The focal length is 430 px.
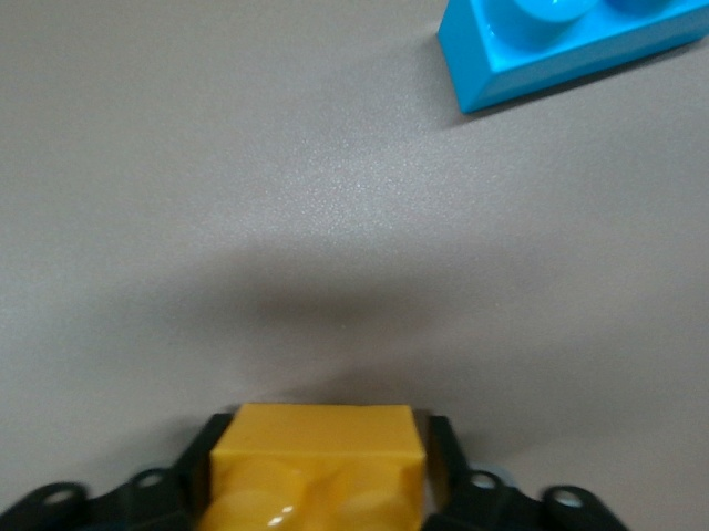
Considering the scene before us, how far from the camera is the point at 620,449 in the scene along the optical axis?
162 millimetres

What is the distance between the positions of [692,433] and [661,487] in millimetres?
24

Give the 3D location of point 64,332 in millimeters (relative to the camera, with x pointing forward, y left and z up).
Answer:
(155, 107, -23)

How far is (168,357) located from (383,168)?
0.343 ft

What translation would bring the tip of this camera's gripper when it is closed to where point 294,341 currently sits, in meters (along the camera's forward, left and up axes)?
(-0.007, 0.013, 0.036)

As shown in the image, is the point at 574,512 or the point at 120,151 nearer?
the point at 574,512

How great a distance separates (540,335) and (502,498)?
0.071 meters

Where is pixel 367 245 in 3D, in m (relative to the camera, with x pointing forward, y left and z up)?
(0.156, -0.003, 0.009)

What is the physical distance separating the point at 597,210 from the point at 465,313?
0.062 meters

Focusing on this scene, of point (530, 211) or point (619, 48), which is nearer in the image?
point (619, 48)

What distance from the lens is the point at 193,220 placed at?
0.506 feet

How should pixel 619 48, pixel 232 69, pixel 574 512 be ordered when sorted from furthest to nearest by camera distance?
pixel 232 69
pixel 619 48
pixel 574 512

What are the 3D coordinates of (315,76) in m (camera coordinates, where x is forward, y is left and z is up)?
(0.152, 0.015, 0.069)

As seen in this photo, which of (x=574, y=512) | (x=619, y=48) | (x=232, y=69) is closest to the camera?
(x=574, y=512)

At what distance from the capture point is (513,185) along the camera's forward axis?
6.15 inches

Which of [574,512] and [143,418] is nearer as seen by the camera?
[574,512]

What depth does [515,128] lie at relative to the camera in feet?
0.509

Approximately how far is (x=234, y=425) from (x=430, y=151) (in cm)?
11.6

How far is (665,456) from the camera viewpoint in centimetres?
16.3

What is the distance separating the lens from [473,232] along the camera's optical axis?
0.515ft

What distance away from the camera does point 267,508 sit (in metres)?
0.110

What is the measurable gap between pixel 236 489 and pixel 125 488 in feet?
0.091

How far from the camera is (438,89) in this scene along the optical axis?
15.3cm

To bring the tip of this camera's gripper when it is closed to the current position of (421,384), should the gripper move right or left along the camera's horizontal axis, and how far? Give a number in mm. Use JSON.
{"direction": "right", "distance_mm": 34}

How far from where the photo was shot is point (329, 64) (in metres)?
0.152

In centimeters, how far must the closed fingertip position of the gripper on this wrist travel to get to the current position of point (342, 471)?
4.3
